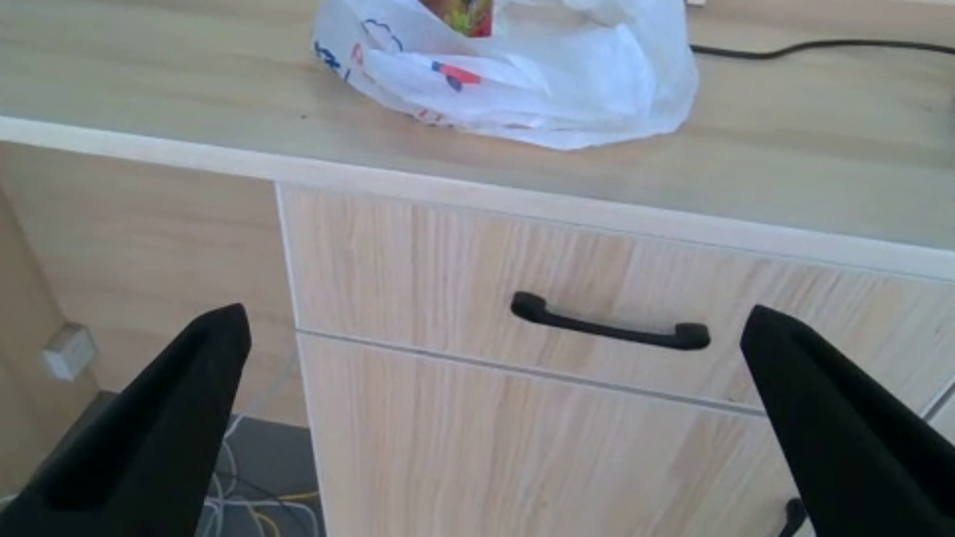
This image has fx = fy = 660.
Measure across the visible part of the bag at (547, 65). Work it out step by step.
Real size ≈ 24.3 cm
Edge pixels: (329, 65), (694, 65)
Apparent size = 694 - 329 = 365 px
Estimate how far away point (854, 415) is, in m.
0.099
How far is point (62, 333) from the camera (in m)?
1.248
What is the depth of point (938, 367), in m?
0.412
